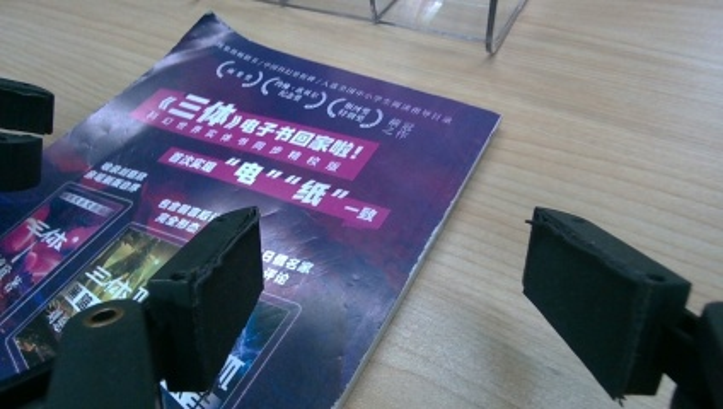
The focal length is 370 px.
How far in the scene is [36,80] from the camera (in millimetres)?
259

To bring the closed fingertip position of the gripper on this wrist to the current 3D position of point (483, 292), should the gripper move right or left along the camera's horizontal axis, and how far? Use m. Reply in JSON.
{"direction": "right", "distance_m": 0.035}

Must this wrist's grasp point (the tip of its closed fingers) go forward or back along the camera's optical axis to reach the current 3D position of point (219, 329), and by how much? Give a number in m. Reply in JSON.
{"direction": "back", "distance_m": 0.041}

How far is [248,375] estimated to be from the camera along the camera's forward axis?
0.377 feet

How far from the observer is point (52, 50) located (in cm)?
28.1

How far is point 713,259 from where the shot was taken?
0.419ft

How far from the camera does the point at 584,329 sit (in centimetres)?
7.6

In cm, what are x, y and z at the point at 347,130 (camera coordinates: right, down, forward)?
(-0.6, -3.4, 17.3)

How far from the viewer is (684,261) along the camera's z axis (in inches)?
5.06

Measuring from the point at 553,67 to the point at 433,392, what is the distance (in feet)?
0.57

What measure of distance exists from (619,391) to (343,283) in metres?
0.08

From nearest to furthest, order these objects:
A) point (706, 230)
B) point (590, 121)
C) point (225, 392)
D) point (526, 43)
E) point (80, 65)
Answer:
point (225, 392) → point (706, 230) → point (590, 121) → point (526, 43) → point (80, 65)

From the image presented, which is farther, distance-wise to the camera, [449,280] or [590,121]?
[590,121]

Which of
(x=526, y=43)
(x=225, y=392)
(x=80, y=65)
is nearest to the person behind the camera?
(x=225, y=392)

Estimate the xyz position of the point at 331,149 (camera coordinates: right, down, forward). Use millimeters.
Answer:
(-13, -25, 167)

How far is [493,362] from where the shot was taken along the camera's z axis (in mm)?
118

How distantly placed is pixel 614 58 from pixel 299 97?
0.17 m

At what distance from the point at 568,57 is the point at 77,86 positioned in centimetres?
30.6

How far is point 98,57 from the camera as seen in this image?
0.872 feet

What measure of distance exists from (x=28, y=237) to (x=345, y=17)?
0.703ft

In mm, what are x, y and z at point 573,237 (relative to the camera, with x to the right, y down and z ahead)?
(46, 7, 79)

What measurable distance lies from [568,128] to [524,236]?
0.209ft

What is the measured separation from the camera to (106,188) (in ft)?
0.56

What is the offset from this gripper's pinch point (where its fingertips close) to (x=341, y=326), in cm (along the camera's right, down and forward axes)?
(-1.5, 3.4, 0.9)

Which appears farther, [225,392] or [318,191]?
[318,191]

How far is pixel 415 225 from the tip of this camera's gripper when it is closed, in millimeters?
30
